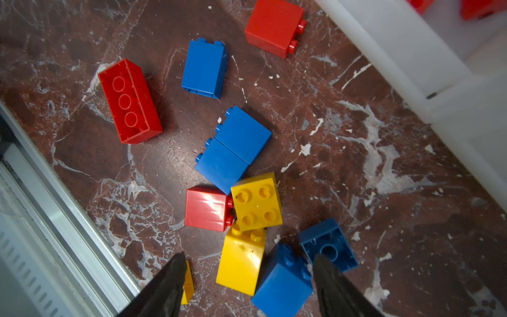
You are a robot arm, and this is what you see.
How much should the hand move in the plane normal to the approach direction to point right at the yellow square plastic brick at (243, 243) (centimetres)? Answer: Left by 0.1 centimetres and down by 3.0 centimetres.
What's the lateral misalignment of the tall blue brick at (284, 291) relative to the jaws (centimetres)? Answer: Right by 2.9 centimetres.
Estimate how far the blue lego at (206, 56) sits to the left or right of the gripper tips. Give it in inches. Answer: Left by 1.3 inches.
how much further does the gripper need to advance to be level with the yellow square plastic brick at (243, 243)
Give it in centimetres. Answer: 3.5 centimetres.
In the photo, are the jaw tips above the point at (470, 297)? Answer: Yes.
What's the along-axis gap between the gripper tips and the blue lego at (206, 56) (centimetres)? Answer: 11.4 centimetres.
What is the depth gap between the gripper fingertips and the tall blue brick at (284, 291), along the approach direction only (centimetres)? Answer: 1.7 centimetres.
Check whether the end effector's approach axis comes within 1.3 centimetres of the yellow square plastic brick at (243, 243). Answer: No.
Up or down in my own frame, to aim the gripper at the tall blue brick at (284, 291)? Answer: Down.
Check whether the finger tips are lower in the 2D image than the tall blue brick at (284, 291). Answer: No.
